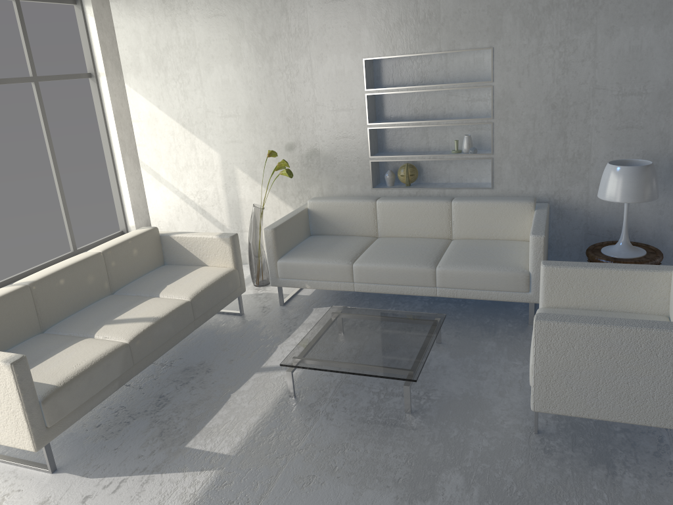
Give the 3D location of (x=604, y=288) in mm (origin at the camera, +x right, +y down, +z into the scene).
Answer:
(1334, 178, 2896)

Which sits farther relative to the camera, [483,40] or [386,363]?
[483,40]

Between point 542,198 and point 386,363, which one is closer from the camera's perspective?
point 386,363

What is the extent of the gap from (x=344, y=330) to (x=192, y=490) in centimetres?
125

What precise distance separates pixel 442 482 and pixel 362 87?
2.97 metres

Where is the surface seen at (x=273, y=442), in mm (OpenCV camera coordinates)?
(-297, 890, 2726)

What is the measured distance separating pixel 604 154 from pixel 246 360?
273 centimetres

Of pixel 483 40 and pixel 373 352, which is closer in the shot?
pixel 373 352

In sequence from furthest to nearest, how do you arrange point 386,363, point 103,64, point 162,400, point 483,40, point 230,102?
1. point 103,64
2. point 230,102
3. point 483,40
4. point 162,400
5. point 386,363

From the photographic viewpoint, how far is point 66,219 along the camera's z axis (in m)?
5.85

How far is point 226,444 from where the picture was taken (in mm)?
2743

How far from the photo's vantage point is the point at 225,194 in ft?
16.8

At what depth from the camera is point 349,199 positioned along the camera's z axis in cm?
447

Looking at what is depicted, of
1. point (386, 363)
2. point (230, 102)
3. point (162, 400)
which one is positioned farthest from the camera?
point (230, 102)

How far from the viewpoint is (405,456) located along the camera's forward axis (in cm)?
255

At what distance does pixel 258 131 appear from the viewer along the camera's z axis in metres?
4.80

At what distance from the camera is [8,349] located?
10.1 ft

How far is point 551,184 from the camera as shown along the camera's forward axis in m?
4.13

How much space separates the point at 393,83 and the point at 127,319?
263 centimetres

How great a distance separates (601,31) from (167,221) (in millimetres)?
3862

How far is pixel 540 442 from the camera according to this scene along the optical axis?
2.57 m

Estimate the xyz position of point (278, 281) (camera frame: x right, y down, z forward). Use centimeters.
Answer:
(-42, 21, 421)

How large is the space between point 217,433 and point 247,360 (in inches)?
28.5
